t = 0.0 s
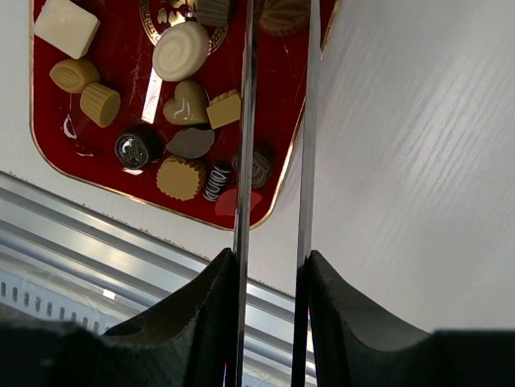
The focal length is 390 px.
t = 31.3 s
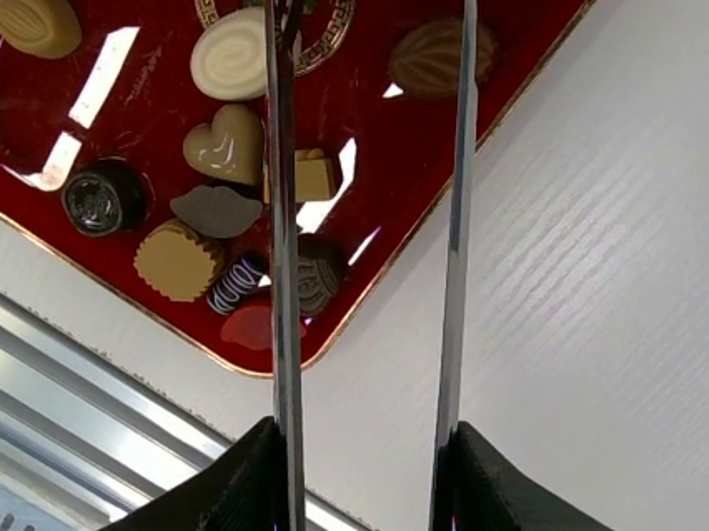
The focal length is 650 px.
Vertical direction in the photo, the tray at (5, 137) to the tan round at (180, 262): down.
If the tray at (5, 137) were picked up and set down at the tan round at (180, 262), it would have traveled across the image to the right.
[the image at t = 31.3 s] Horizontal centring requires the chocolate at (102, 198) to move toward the right.
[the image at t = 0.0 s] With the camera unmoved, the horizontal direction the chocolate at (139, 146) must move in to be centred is right.
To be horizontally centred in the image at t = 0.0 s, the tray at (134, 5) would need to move right.
